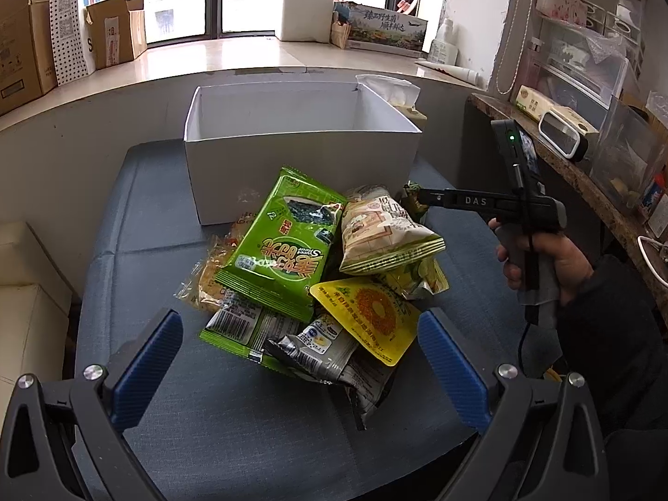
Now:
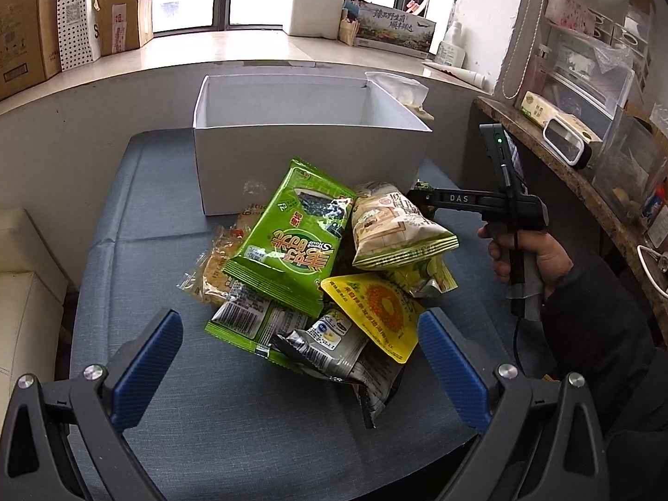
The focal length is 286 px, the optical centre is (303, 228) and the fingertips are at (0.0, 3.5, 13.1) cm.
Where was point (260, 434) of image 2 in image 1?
[256, 437]
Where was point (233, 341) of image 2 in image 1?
[227, 348]
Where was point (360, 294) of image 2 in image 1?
[350, 299]
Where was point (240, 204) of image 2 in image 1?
[234, 213]
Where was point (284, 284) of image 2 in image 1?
[274, 291]
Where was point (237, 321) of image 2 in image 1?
[231, 327]
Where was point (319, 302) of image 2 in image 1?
[309, 307]
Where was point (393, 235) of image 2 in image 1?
[379, 239]
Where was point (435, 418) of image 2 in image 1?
[429, 419]
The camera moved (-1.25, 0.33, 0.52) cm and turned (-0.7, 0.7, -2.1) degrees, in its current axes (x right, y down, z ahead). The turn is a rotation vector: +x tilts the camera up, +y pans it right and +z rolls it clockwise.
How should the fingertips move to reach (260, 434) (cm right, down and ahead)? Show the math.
Same point in image 1: (256, 437)
Lens distortion: too large to triangulate
Depth ≈ 18.1 cm
Right of the camera ≈ -3.4 cm
Down from the camera ≈ 16.3 cm
Offset = (right, down, depth) - fingertips = (-3.4, 16.3, 18.1) - (0.0, 3.5, 13.1) = (-3.4, 12.8, 5.0) cm
Would the fingertips close on that exact spot? no
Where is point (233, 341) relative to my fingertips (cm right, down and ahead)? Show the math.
Same point in image 1: (227, 348)
Lens distortion: too large to triangulate
Depth ≈ 19.0 cm
Right of the camera ≈ -5.1 cm
Down from the camera ≈ 8.2 cm
Offset = (right, down, depth) - fingertips = (-5.1, 8.2, 19.0) - (0.0, 3.5, 13.1) = (-5.1, 4.7, 5.9) cm
Would the fingertips close on that exact spot? no
